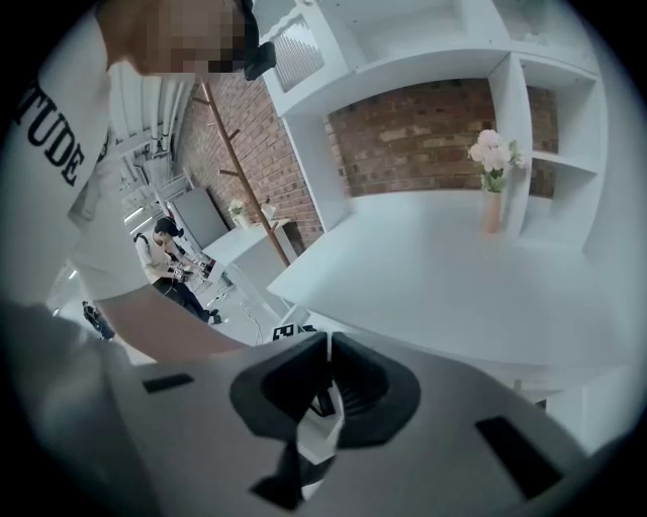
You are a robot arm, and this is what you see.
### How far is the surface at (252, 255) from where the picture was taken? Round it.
around 39in

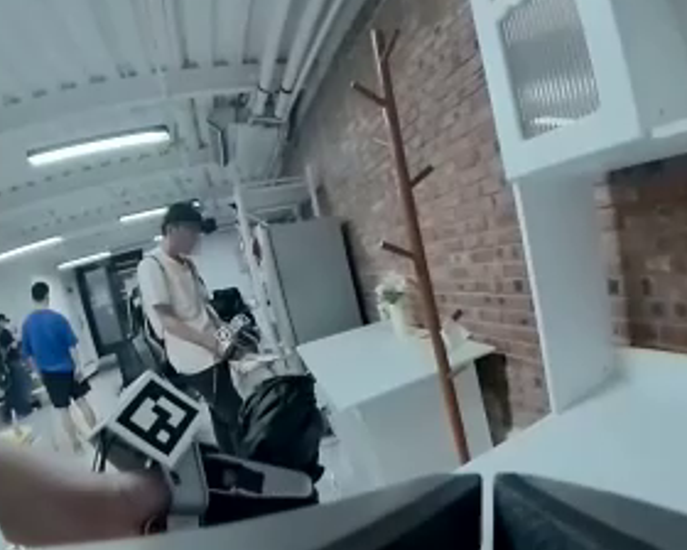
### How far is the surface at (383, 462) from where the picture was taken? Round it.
around 46in

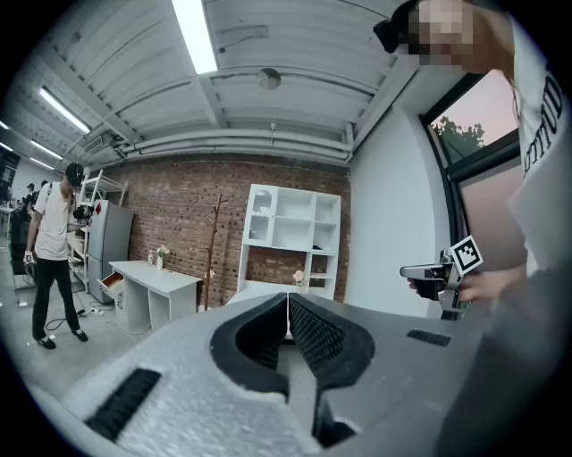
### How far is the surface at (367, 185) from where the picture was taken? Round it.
around 57in

